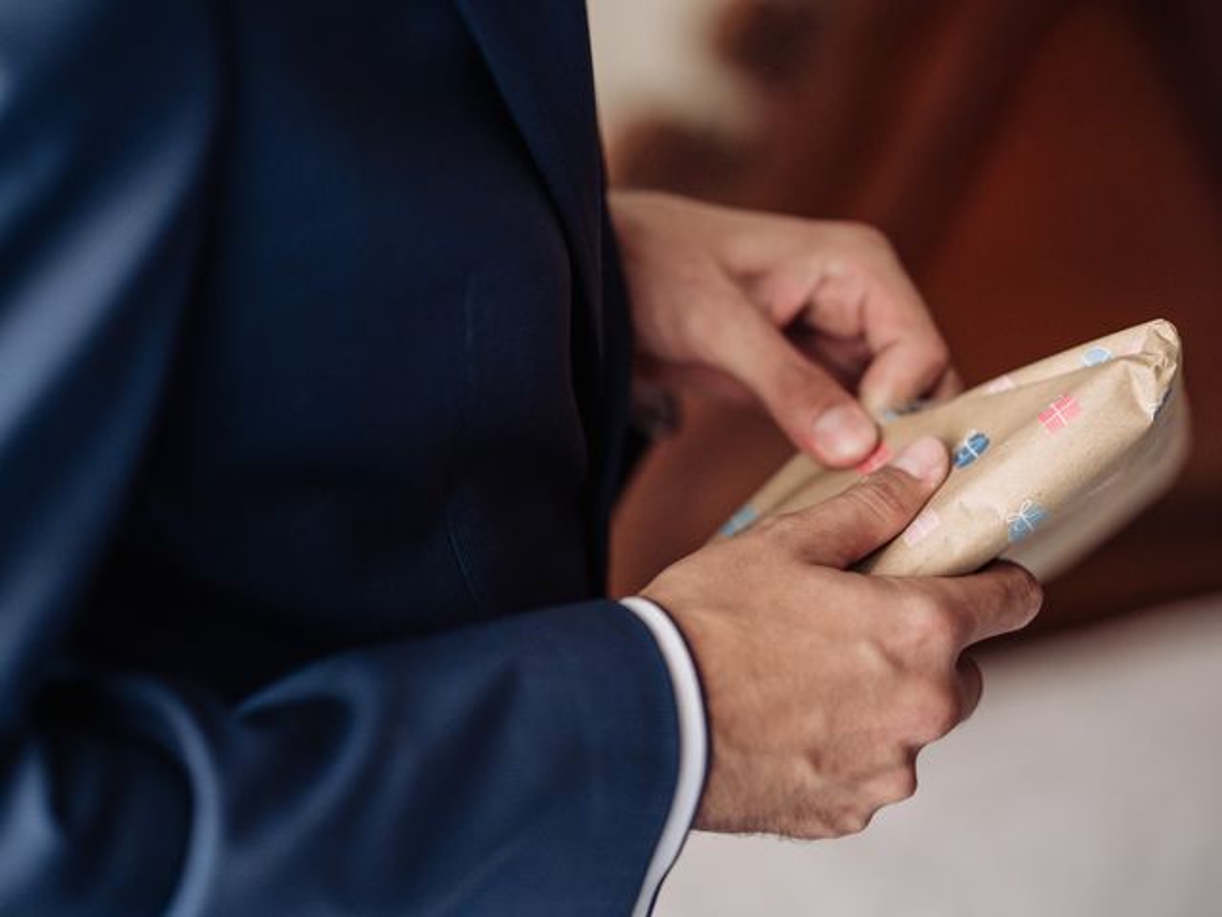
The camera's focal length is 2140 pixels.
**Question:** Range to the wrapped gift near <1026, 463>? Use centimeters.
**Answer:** 67.4 centimeters

